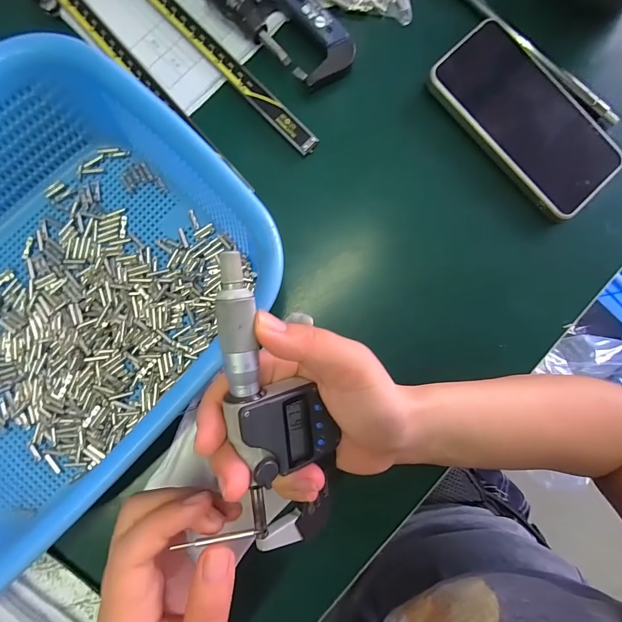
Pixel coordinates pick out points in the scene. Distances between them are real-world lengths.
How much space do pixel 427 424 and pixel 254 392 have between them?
0.09 metres

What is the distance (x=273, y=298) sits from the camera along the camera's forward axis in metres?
0.19

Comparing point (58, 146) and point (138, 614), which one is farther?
point (58, 146)

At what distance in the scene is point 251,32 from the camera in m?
0.26

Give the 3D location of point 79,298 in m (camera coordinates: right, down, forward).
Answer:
(-0.164, -0.008, 0.246)

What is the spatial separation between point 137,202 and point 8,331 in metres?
0.13

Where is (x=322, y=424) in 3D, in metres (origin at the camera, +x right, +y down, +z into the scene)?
(0.006, 0.059, 0.176)

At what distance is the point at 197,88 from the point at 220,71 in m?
0.02

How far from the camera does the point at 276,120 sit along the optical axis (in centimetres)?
26.7

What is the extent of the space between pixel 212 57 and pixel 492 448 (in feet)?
1.11

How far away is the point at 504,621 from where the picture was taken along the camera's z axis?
18.0cm

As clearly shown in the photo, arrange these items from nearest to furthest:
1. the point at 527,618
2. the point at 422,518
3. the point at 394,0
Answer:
the point at 527,618
the point at 394,0
the point at 422,518

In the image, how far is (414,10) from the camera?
28.0 centimetres

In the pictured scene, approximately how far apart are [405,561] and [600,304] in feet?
2.14

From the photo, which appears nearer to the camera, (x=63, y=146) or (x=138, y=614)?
(x=138, y=614)

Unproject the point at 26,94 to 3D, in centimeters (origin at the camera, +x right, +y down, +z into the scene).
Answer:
(-16.9, -12.7, 21.1)

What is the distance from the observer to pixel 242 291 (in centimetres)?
15.7

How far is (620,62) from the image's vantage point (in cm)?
29.0

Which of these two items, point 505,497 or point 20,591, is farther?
point 505,497

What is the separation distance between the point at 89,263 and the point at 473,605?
33.4 centimetres

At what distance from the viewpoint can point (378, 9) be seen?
0.28 meters

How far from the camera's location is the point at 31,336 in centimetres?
24.2

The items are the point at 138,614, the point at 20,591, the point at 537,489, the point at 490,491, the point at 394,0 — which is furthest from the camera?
the point at 537,489
